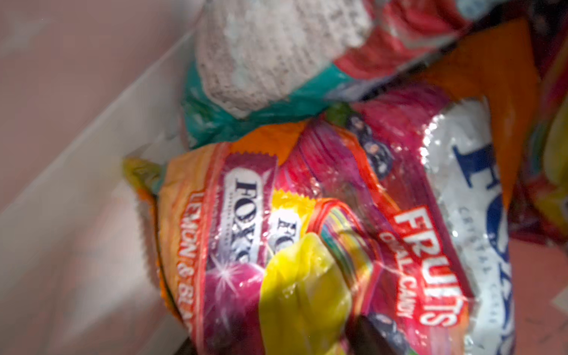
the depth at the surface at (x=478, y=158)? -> Estimated at 3.2 in.
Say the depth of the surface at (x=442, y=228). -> 3.1 in, roughly.
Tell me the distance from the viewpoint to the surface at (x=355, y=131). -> It's roughly 3.2 in from the lens.
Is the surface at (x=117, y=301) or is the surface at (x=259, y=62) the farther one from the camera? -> The surface at (x=117, y=301), it's more distant.
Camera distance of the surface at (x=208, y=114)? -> Looks like 3.9 in.
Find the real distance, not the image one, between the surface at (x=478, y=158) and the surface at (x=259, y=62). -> Close to 3.0 in.
